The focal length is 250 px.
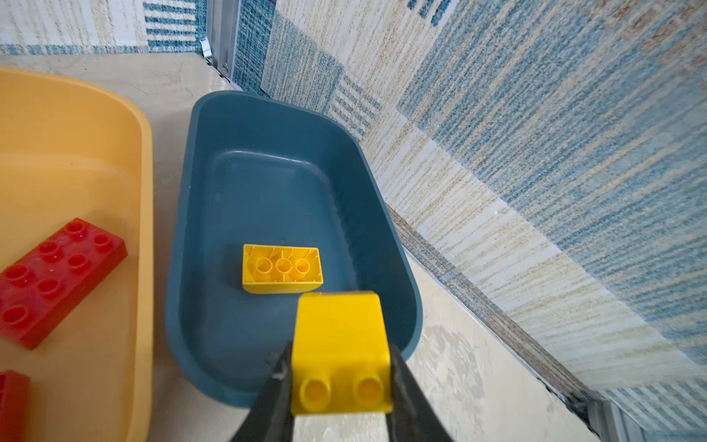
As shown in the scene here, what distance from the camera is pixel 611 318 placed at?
0.890 feet

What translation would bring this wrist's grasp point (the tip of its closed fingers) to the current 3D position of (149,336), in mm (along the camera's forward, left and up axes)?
(14, 82, 1)

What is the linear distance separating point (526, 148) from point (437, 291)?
0.562 ft

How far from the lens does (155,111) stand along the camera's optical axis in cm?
27.1

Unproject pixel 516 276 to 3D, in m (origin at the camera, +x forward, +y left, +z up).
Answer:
(0.311, -0.222, -0.074)

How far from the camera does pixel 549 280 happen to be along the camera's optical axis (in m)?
0.290

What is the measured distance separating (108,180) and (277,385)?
0.224 metres

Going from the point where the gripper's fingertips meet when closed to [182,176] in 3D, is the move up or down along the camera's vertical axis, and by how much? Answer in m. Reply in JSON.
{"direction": "up", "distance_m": 0.073}

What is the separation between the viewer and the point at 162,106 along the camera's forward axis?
279 millimetres

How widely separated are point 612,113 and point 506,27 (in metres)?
0.111

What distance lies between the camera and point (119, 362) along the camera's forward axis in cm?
14.4

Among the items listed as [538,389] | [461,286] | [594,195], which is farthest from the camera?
[461,286]

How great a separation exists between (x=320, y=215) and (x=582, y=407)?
0.430 m

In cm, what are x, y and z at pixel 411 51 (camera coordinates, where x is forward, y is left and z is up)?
(27.3, -7.9, 16.7)

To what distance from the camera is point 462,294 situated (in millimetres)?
367

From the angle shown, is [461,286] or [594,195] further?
[461,286]

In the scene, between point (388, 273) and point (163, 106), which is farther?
point (163, 106)

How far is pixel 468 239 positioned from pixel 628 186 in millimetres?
148

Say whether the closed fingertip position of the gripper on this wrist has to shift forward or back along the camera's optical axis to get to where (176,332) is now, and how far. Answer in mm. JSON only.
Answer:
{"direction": "forward", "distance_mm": 19}

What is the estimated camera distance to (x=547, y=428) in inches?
9.86

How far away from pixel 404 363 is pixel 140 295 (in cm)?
11.8

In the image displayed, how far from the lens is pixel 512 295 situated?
32.4 centimetres

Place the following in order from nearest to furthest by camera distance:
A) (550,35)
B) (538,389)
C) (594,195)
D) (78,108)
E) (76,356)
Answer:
1. (76,356)
2. (78,108)
3. (550,35)
4. (594,195)
5. (538,389)

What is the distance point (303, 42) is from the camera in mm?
340

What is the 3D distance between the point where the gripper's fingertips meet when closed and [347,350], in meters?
0.016

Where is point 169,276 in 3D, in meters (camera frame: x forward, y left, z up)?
(0.124, 0.085, -0.030)

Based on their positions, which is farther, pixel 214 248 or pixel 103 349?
pixel 214 248
